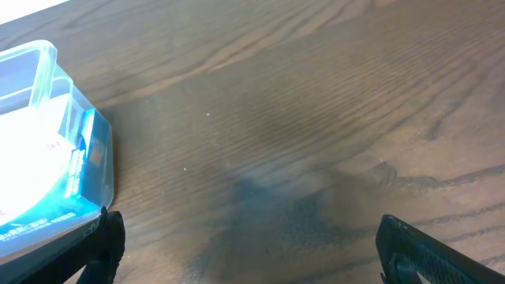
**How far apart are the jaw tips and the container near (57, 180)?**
~198 millimeters

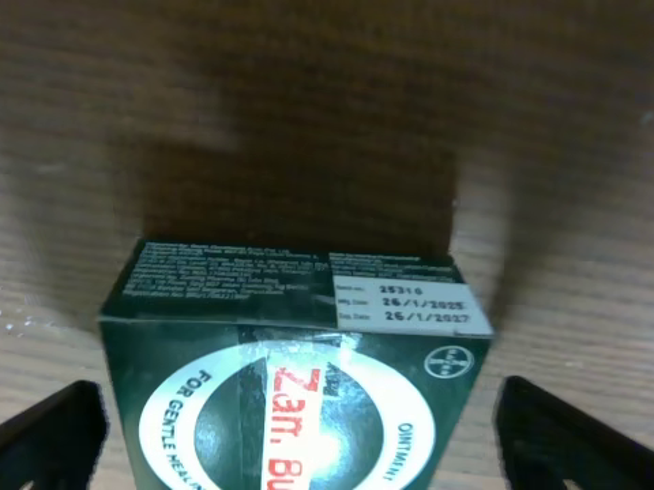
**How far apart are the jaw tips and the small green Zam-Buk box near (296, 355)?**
~29 millimeters

